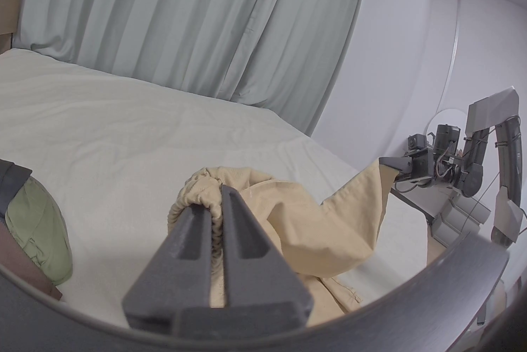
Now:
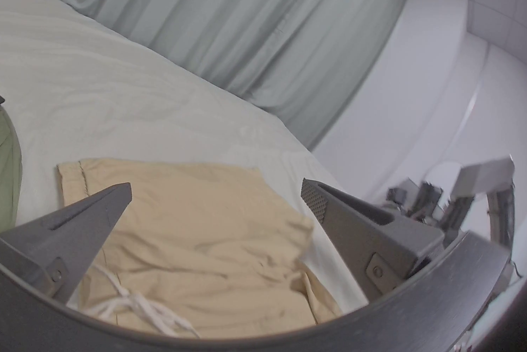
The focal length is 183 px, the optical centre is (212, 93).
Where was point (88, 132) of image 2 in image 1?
[103, 177]
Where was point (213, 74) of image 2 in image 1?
[199, 86]
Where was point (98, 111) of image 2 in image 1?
[106, 155]
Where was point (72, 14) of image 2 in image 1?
[55, 65]
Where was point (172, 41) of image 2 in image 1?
[153, 65]
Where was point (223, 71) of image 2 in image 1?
[208, 81]
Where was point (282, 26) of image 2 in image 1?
[252, 25]
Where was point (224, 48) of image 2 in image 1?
[203, 60]
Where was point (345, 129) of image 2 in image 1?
[337, 103]
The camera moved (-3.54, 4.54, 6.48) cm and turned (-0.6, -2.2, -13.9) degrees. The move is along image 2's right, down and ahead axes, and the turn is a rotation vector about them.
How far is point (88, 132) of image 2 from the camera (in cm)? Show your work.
In image 1: (103, 177)
Lens distortion: too large to triangulate
Estimated depth ~ 27.1 cm
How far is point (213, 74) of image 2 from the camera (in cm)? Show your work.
In image 1: (199, 86)
Lens distortion: small
With the camera's turn undone = (199, 86) rotated by (0.6, 2.2, 13.9) degrees = (208, 82)
Disparity in y = 82 - 74 = 8 px, too small to triangulate
Estimated depth ~ 126.6 cm
